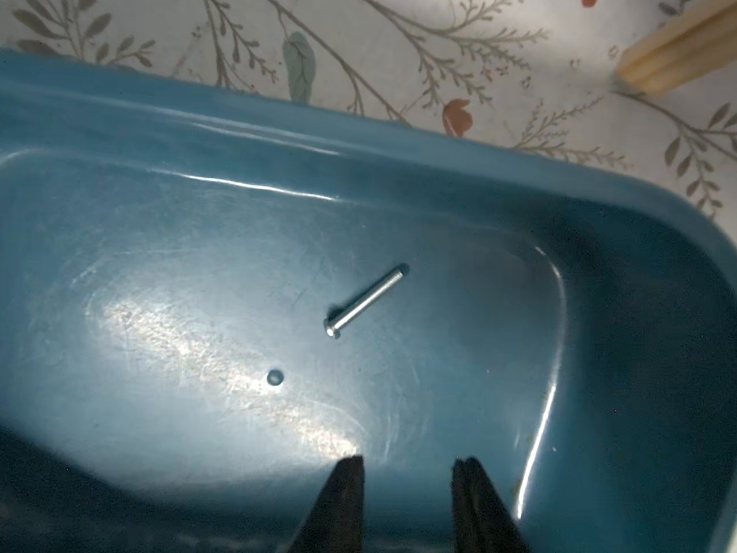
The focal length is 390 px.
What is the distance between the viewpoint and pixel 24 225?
14.2 centimetres

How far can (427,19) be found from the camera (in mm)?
123

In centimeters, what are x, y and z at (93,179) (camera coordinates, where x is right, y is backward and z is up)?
(-9.0, -13.9, 3.0)

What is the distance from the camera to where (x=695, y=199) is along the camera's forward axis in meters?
0.132

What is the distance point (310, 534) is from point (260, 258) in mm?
91

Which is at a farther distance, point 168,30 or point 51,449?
point 51,449

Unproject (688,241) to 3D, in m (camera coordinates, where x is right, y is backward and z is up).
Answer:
(0.065, -0.071, 0.007)

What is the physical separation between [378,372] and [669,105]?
14.1 centimetres

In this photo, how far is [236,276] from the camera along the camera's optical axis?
14.5cm

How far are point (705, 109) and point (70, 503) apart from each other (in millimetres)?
274

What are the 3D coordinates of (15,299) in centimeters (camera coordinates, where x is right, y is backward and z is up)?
(-11.9, -14.8, -0.7)

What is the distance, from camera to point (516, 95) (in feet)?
0.417

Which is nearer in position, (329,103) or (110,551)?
(329,103)

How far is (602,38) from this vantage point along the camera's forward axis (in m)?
0.121

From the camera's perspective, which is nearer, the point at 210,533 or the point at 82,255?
the point at 82,255

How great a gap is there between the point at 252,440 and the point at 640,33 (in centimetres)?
19.8

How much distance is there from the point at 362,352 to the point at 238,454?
0.060 metres

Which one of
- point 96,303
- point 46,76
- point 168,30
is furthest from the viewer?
point 96,303

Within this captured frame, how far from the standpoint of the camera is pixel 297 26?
4.95 inches

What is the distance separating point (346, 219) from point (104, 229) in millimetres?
81

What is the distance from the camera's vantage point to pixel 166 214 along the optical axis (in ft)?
0.462

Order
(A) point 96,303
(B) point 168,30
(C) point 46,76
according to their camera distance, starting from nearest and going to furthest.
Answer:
(C) point 46,76 → (B) point 168,30 → (A) point 96,303

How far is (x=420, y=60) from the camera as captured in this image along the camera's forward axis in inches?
4.96
